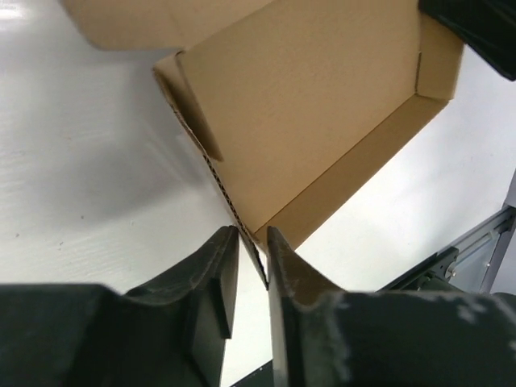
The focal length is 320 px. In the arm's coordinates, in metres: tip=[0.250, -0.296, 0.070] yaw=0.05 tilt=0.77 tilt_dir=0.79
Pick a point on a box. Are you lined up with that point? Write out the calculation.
Box: pixel (298, 96)
Where the gripper would land, going straight down: (198, 188)
Offset right in the picture ≈ 0.066 m
Offset up in the picture ≈ 0.051 m
Picture right, in the arm's axes = (cos(yaw), sin(yaw)) = (cos(0.05), sin(0.05)) = (0.999, 0.050)
Picture up, in the arm's axes = (-sin(yaw), cos(yaw)) = (-0.050, 0.999)
Move = offset right × picture right + offset up × picture up = 0.066 × (0.999, 0.050) + 0.051 × (-0.050, 0.999) = (0.063, 0.054) m
Goal = tip + move = (0.250, -0.296) + (0.063, 0.054) = (0.313, -0.242) m
Length of the move = √(0.063² + 0.054²) = 0.083 m
Lined up (within 0.02 m)? 0.083 ≥ 0.02, so no
